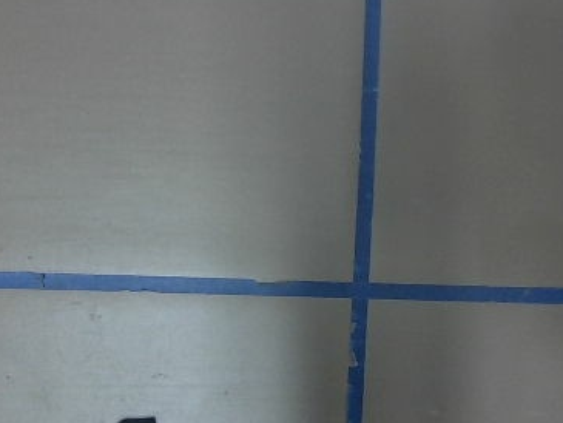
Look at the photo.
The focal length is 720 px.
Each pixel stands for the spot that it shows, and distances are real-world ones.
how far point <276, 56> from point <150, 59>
About 74 mm
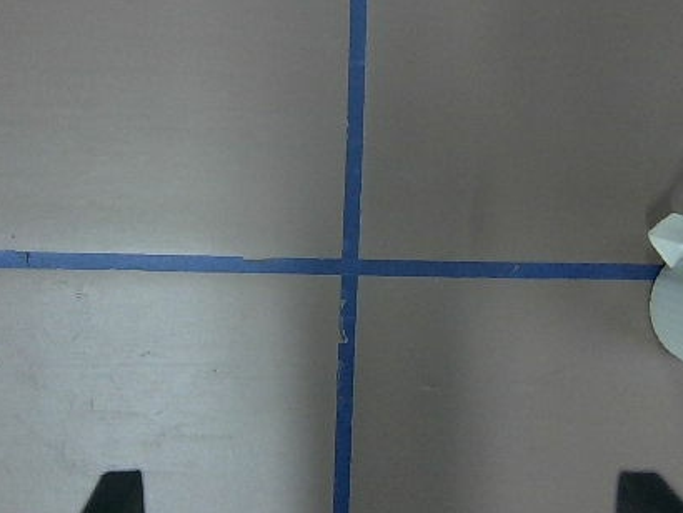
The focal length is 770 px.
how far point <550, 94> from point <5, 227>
About 329 mm
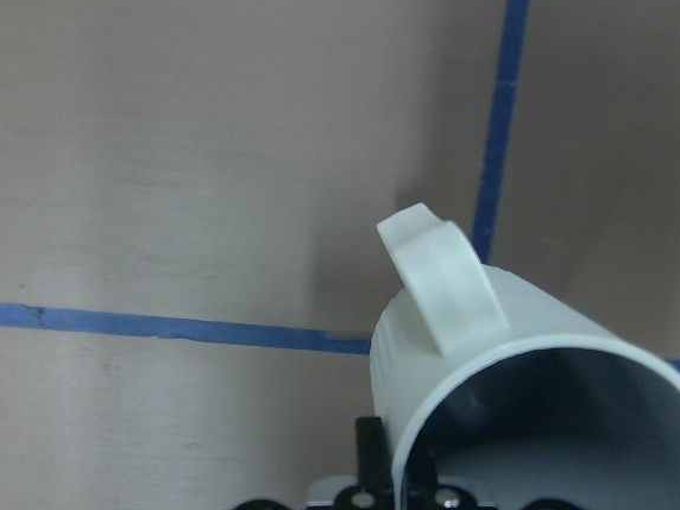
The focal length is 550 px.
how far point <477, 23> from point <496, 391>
About 153 mm
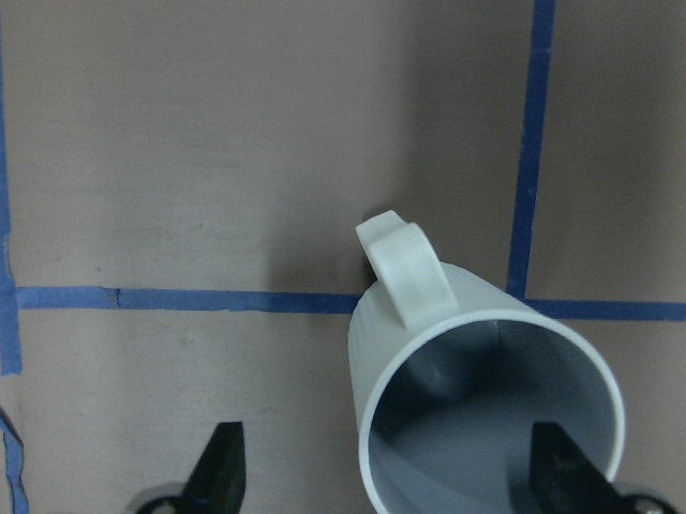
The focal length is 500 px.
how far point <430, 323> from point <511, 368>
About 103 mm
